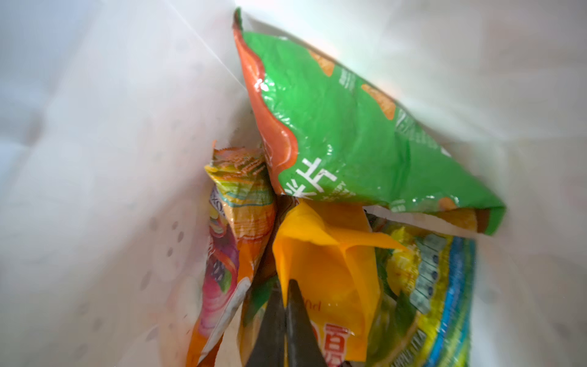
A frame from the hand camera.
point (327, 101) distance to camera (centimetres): 7.6
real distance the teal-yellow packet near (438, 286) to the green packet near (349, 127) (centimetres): 7.8
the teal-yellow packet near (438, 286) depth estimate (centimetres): 9.1
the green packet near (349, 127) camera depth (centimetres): 8.0
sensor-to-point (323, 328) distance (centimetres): 8.4
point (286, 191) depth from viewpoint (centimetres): 9.7
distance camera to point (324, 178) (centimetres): 8.7
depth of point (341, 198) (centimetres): 9.4
